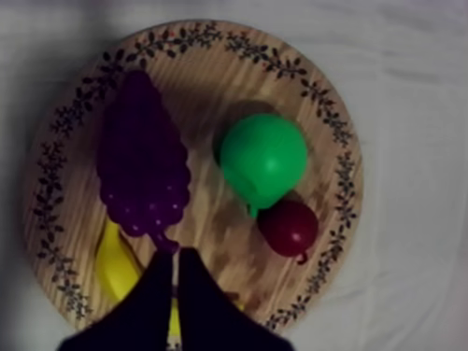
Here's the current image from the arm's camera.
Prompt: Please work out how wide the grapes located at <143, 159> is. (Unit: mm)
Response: 59 mm.

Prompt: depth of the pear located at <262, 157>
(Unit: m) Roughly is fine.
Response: 0.24 m.

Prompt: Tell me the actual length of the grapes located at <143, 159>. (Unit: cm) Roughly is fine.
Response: 11 cm.

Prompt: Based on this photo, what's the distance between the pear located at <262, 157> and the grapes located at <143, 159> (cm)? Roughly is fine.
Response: 8 cm.

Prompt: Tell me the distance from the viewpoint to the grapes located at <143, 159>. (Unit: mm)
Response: 229 mm.

